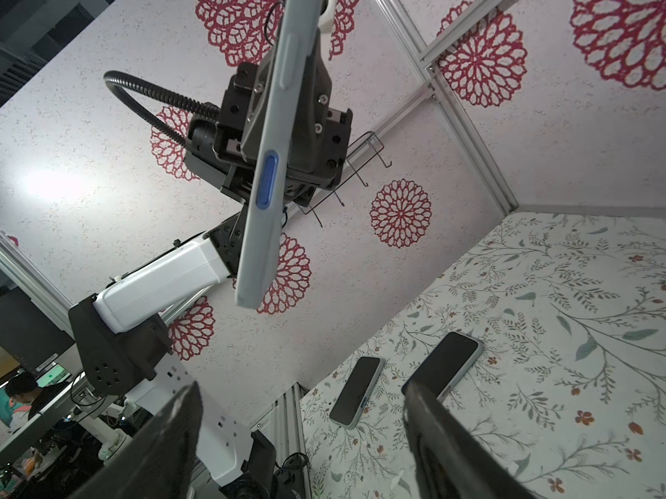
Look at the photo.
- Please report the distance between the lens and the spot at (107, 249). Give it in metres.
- 0.627 m from the camera.
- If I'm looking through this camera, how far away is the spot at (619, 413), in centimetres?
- Around 34.1 cm.
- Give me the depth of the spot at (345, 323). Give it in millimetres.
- 783 mm, roughly.
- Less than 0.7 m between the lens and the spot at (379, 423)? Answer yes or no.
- yes
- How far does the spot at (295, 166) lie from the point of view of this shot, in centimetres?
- 19.7 cm from the camera.
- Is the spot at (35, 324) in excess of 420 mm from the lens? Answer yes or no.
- yes
